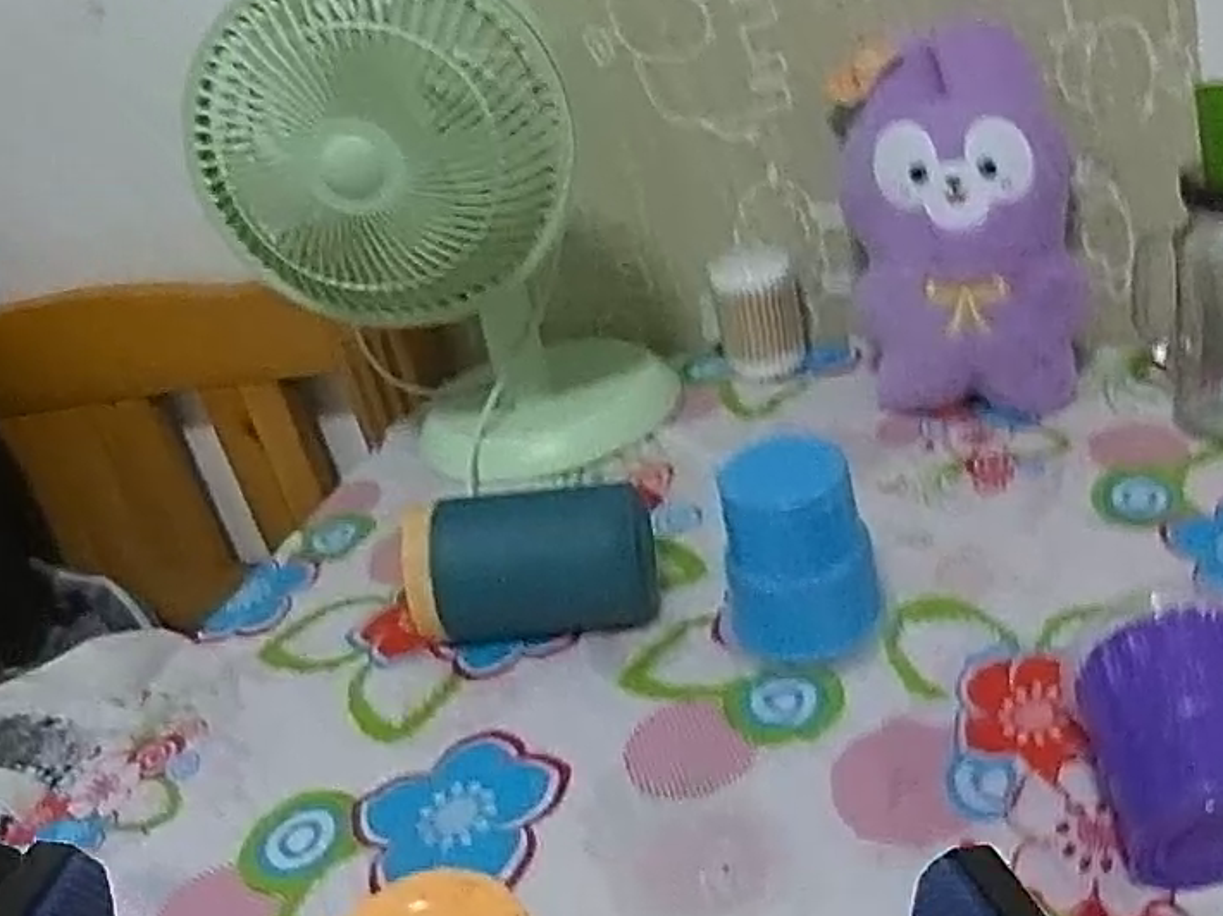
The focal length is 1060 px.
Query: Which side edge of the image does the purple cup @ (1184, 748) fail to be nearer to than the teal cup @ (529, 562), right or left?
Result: Left
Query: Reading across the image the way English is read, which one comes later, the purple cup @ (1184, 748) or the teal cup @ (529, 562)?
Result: The purple cup
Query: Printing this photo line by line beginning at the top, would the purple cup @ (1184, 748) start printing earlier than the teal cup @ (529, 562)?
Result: No
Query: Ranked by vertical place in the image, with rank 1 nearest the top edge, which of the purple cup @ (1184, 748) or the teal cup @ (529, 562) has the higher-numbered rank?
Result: The purple cup
